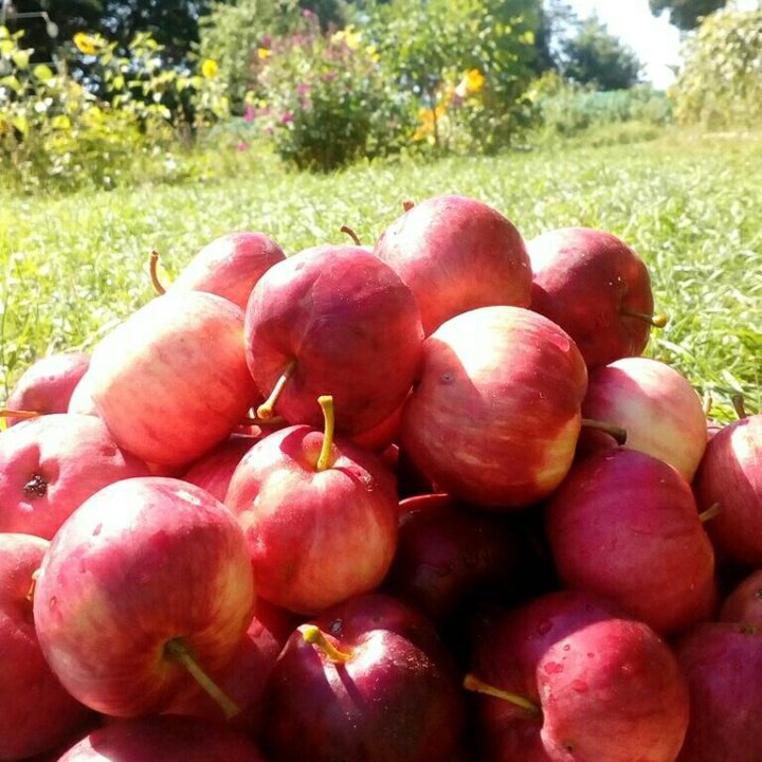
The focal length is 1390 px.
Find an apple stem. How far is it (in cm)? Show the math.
Pixel: (500, 694)
Opposite edges: (464, 678), (541, 711)
Span in pixels = sqrt((541 - 464)**2 + (711 - 678)**2) = 84 px
Actual span ~ 2.2 cm
Distance = focal length * actual span / span in pixels = 1390 * 2.2 / 84 = 36.4 cm
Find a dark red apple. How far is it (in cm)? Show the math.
Pixel: (144, 595)
Opposite edges: (89, 705), (197, 487)
Span in pixels = sqrt((197 - 89)**2 + (705 - 487)**2) = 243 px
Actual span ~ 6.0 cm
Distance = focal length * actual span / span in pixels = 1390 * 6.0 / 243 = 34.3 cm
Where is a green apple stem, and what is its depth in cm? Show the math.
Pixel: (201, 676)
Opposite edges: (168, 640), (235, 714)
Span in pixels = sqrt((235 - 168)**2 + (714 - 640)**2) = 100 px
Actual span ~ 2.5 cm
Distance = focal length * actual span / span in pixels = 1390 * 2.5 / 100 = 34.8 cm
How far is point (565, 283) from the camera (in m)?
0.496
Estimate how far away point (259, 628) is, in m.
0.398
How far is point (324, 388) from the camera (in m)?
0.409
